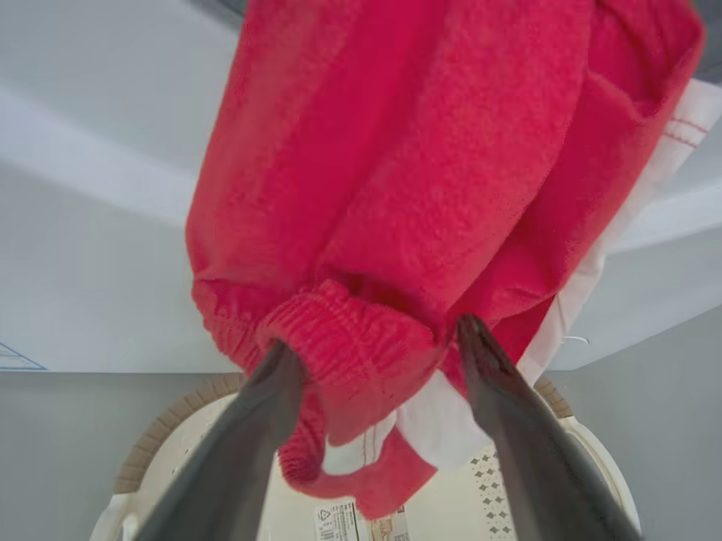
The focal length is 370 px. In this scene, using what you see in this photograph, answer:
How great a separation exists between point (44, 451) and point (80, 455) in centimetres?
2.6

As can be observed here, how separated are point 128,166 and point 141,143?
11 millimetres

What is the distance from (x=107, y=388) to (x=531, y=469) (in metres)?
0.360

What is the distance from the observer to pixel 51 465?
0.294m

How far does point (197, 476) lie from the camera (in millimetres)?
63

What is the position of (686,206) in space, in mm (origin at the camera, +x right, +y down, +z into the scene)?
(155, -31, 160)

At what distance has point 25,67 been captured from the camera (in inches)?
3.82

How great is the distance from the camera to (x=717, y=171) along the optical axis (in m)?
0.146

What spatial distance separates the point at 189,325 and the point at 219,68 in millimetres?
163

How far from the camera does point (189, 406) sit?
215 millimetres

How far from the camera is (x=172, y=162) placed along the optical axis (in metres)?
0.128

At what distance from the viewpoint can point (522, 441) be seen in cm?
6.7

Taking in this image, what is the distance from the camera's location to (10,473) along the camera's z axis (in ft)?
0.938

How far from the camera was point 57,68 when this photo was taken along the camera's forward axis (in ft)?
0.323

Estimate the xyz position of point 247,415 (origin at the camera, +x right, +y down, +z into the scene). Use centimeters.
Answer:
(-2.2, 2.8, 7.4)

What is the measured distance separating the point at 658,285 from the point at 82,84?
289 millimetres

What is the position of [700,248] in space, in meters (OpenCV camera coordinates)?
(0.177, -0.011, 0.174)

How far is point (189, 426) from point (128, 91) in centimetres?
18.2
